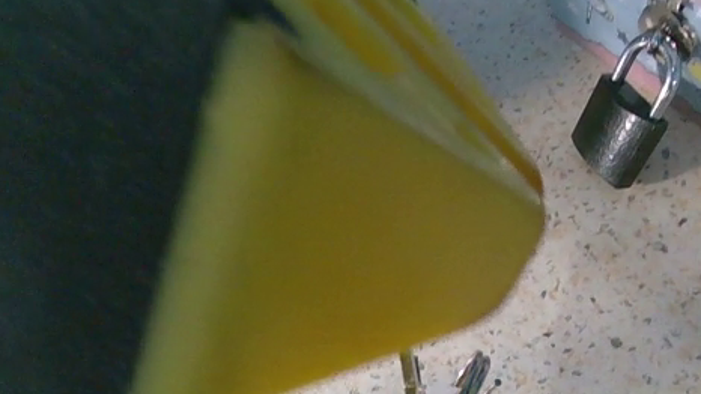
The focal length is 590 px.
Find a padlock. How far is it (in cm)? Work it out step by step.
Location: (620, 128)
Endpoints: (593, 169), (671, 40)
Apparent span = sqrt((671 - 593)**2 + (169 - 40)**2) = 151 px
True span ~ 4.9 cm
Depth = focal length * true span / apparent span = 590 * 4.9 / 151 = 19.1 cm
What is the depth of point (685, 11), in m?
0.172
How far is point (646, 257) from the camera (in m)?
0.200
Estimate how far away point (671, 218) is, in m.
0.202
